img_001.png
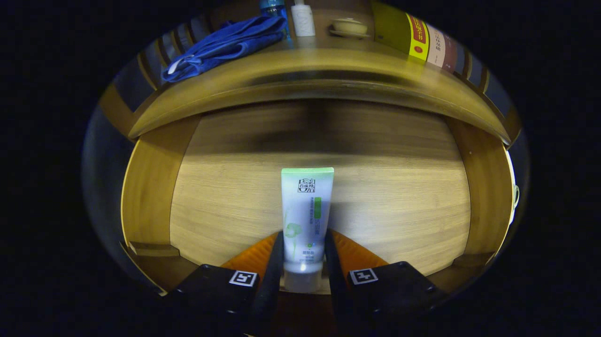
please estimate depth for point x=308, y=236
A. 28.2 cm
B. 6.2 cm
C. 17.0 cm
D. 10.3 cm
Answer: D.
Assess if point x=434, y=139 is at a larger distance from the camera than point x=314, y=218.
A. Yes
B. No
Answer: A.
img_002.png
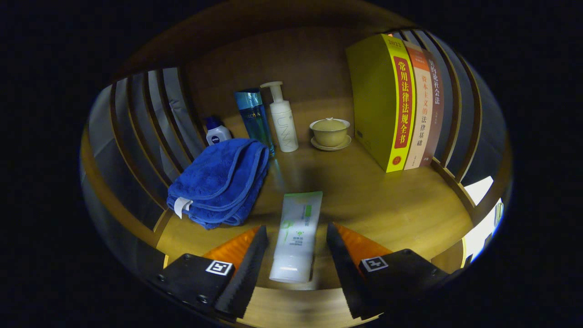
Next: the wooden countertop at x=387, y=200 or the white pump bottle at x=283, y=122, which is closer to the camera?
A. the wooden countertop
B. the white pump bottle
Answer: A.
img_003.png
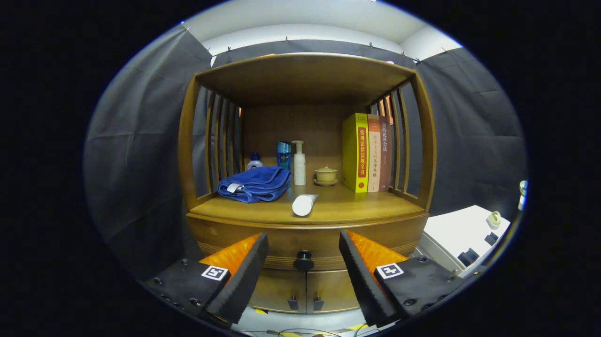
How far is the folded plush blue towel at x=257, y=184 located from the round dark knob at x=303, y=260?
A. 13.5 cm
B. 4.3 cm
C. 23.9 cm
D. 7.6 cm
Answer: C.
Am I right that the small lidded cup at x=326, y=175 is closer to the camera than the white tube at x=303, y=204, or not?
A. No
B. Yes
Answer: A.
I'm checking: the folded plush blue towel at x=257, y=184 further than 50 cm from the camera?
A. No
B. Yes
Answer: A.
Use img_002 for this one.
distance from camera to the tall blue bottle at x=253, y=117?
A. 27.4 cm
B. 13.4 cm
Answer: A.
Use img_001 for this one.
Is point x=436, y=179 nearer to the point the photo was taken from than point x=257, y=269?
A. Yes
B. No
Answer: B.
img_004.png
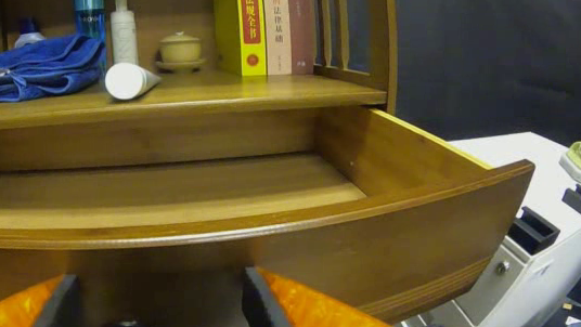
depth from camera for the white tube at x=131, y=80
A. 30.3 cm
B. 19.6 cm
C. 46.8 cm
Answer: A.
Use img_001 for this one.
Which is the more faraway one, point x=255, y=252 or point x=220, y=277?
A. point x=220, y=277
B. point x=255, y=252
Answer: B.
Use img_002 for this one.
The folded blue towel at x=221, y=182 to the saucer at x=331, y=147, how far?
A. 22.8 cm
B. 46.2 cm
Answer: A.
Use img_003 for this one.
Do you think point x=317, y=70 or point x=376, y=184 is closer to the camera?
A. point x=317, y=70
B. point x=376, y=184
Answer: A.
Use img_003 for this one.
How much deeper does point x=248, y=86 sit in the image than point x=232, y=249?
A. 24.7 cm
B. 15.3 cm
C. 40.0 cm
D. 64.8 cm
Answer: A.
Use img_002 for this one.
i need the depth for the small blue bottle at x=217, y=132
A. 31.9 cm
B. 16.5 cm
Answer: A.
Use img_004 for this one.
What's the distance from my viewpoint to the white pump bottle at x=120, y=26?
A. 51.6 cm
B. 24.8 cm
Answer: A.
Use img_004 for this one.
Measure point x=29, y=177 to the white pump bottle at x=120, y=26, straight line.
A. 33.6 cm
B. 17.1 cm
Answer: A.
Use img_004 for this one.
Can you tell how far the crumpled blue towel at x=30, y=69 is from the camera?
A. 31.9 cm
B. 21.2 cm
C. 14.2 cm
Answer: A.
